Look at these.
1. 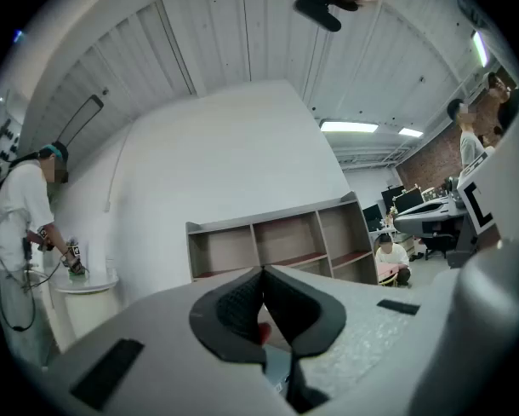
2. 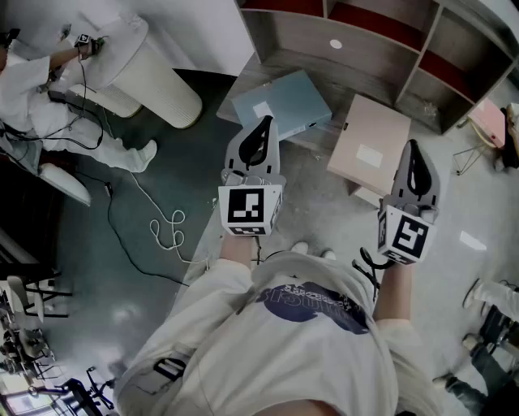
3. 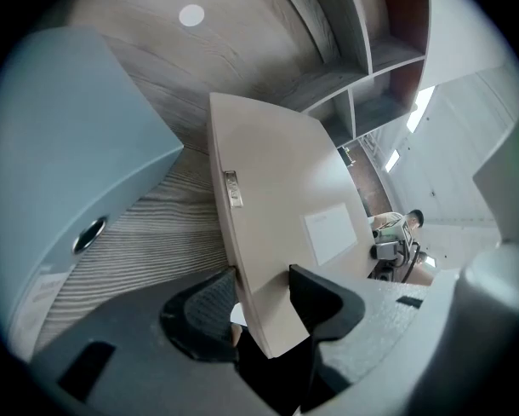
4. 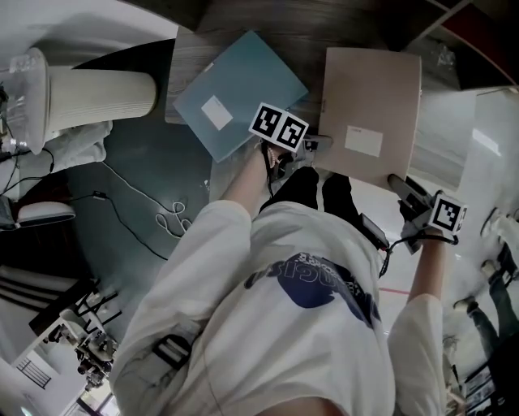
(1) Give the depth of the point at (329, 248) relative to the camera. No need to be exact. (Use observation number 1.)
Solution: 647mm
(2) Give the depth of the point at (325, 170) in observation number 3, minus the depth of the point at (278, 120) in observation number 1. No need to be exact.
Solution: -752mm
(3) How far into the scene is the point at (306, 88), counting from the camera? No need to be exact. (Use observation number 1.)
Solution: 1294mm
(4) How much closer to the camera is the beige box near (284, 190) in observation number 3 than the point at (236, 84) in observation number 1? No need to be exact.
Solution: 961mm
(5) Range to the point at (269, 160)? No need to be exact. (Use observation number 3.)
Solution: 118mm
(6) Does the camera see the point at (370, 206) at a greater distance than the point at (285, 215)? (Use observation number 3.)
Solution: Yes
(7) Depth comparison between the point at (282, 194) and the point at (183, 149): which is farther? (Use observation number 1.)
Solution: The point at (183, 149)
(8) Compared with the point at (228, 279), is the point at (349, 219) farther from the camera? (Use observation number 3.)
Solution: Yes
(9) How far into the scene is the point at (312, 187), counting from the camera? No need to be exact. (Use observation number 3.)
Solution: 130mm
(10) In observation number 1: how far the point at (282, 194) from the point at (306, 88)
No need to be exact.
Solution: 1696mm
